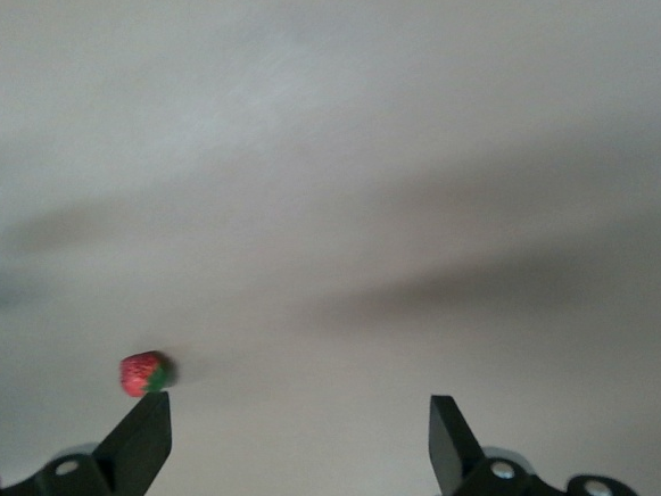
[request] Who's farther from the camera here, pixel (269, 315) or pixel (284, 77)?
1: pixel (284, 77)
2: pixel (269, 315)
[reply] 2
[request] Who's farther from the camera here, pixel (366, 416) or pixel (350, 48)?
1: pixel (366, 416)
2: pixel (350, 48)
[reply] 1
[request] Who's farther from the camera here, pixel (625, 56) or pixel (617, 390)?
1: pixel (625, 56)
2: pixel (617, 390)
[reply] 2
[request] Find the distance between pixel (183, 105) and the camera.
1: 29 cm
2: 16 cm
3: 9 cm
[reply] 1
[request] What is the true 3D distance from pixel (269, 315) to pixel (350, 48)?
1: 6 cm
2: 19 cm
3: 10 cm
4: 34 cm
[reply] 2
